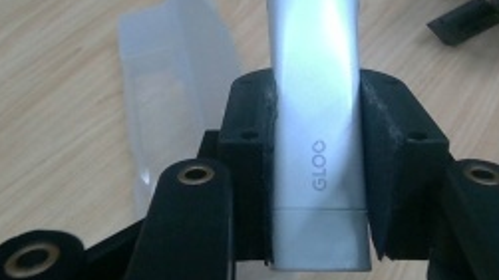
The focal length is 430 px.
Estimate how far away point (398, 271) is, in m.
0.21
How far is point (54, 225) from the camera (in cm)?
24.1
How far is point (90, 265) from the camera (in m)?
0.06
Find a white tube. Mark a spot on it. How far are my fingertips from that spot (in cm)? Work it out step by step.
Where the fingertips would meet: pixel (313, 118), depth ≈ 11.2 cm
White tube: pixel (315, 84), depth ≈ 10.0 cm
Ahead = object depth - fingertip depth = 10.0 - 11.2 = -1.2 cm
Right of the fingertips ≈ -0.1 cm
Down from the fingertips ≈ -0.9 cm
Distance = √(ahead² + right² + down²) = √((-1.2)² + (-0.1)² + (-0.9)²) = 1.5 cm
